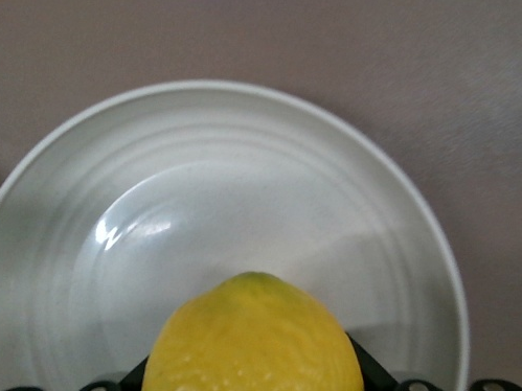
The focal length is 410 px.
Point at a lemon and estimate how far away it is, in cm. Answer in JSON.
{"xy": [251, 363], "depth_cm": 10.3}
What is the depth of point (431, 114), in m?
0.159
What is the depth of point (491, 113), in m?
0.157
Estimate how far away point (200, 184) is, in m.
0.164
